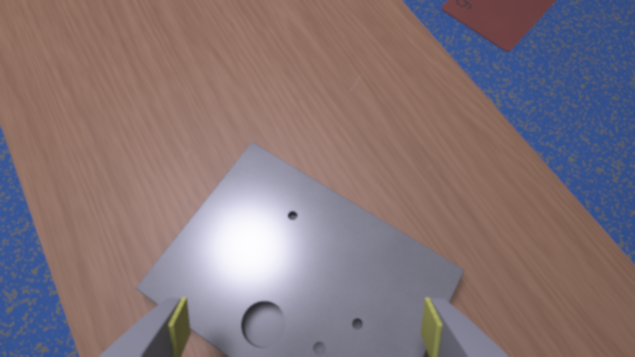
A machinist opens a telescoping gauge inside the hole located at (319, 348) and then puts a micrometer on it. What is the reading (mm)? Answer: 5
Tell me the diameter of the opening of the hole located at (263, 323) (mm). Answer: 20
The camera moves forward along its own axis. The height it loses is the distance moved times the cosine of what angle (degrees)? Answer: 22
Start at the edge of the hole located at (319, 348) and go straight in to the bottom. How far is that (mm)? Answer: 4
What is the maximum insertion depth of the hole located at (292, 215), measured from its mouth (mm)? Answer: 7
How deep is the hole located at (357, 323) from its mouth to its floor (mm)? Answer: 7
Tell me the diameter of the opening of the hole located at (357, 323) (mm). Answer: 5
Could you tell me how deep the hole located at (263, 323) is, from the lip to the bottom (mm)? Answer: 11
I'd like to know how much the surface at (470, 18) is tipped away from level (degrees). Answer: 0
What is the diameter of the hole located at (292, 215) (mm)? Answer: 5
